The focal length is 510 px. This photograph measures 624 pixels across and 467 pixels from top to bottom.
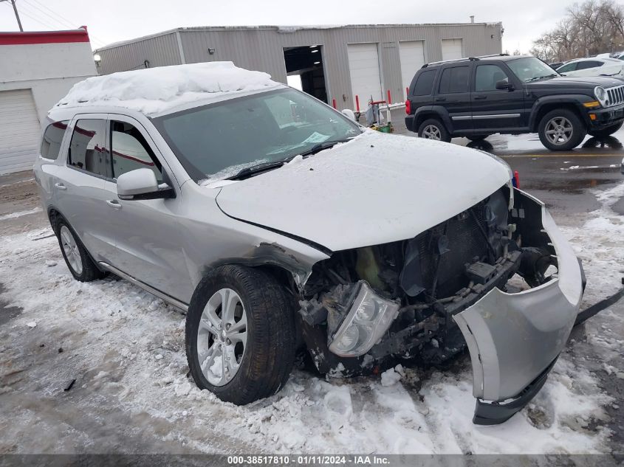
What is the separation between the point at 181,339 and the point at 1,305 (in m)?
2.62

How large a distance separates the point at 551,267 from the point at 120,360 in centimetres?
310

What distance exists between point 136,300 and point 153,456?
2.31 meters

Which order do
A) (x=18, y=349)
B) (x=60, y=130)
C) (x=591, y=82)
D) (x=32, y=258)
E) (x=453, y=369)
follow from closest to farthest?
(x=453, y=369)
(x=18, y=349)
(x=60, y=130)
(x=32, y=258)
(x=591, y=82)

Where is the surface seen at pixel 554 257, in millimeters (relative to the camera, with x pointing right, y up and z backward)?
(1518, -148, -3176)

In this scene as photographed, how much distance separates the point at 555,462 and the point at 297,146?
2511 mm

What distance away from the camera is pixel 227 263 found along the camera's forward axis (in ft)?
10.1

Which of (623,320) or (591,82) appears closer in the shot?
(623,320)

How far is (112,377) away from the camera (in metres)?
3.59

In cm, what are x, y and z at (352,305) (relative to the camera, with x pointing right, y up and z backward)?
(20, -36, -254)

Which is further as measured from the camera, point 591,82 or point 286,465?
point 591,82

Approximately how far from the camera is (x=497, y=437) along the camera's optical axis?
8.14 ft

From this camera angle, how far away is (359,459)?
2480mm

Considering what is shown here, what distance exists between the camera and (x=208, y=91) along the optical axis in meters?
4.05

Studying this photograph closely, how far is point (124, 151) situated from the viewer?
3904 mm

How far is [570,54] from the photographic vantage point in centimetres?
7019

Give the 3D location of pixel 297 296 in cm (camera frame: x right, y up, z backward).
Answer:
(-8, -35, -282)

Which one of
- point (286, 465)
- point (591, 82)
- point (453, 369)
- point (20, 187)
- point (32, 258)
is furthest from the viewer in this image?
point (20, 187)

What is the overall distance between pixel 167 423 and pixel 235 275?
0.98 metres

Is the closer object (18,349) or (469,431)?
(469,431)

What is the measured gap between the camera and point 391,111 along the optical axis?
1067 inches

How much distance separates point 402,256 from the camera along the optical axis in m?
2.69

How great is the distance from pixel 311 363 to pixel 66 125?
3.40 metres
